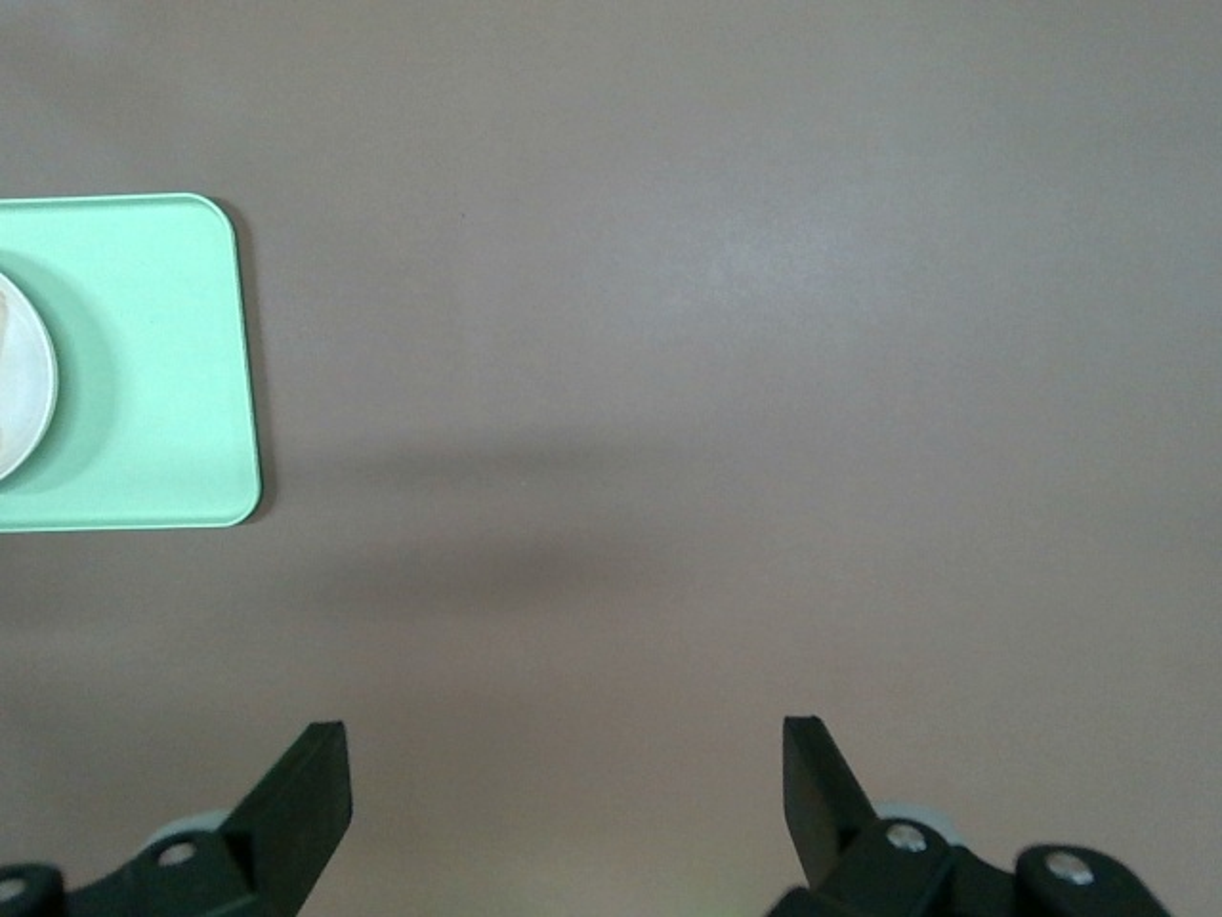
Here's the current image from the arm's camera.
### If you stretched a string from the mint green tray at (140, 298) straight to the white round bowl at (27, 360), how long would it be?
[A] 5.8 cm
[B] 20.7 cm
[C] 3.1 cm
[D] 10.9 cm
[D] 10.9 cm

